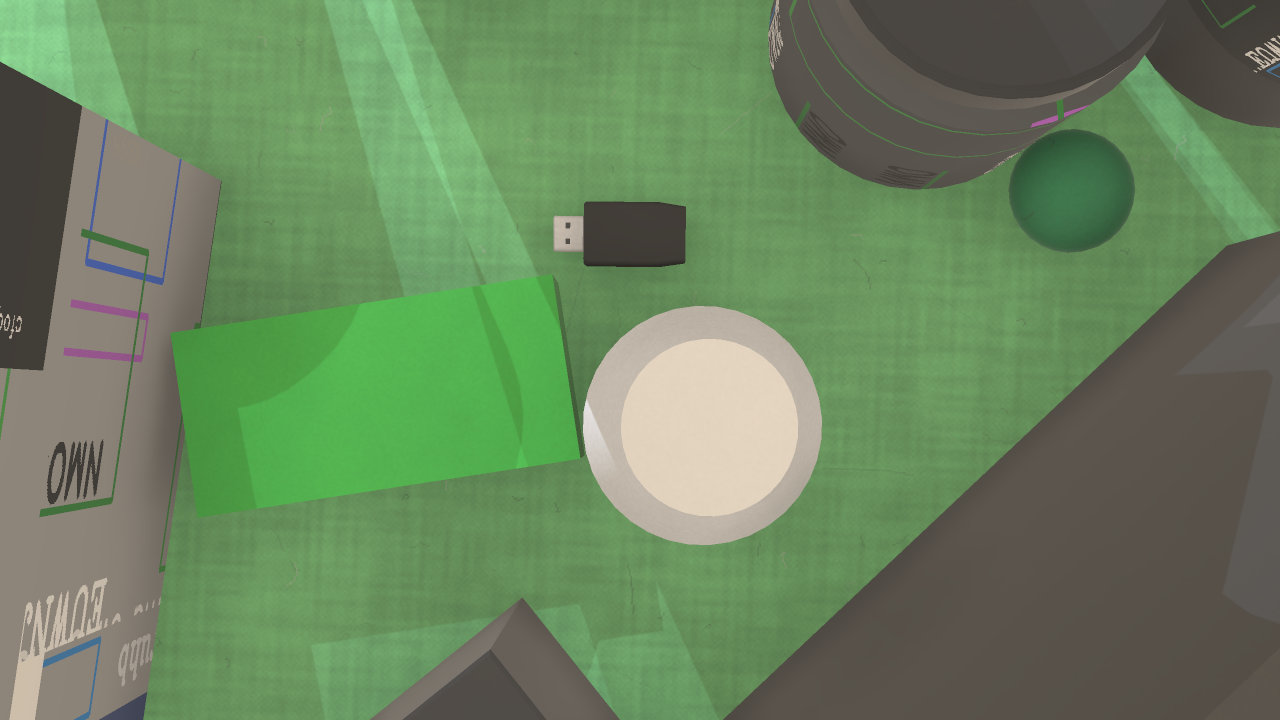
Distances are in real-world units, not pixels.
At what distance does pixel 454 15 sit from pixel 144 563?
0.471ft

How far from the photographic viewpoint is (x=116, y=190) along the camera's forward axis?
33.4 centimetres

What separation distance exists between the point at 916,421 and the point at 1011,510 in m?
0.060

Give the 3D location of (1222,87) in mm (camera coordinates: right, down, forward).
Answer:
(129, -60, 392)

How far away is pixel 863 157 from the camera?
1.252ft

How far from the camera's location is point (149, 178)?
354 mm

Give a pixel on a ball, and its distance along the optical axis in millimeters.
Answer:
[1071,190], 385 millimeters

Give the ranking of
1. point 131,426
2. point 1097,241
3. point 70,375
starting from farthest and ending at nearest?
point 1097,241 → point 131,426 → point 70,375

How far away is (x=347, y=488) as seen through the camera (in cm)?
38.1

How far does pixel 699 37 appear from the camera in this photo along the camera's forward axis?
0.413 metres

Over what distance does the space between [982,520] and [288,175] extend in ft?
0.580

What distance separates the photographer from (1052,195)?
0.386 meters

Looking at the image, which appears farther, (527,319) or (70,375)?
(527,319)

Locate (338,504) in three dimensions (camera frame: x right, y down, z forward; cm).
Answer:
(-7.0, 3.3, 41.0)

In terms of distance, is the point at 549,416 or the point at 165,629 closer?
the point at 549,416

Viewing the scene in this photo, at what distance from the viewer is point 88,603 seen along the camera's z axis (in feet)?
1.157

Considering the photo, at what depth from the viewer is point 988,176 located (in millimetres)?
412

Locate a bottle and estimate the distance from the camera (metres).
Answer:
[702, 425], 0.299 metres

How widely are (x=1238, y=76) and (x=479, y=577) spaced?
202 millimetres
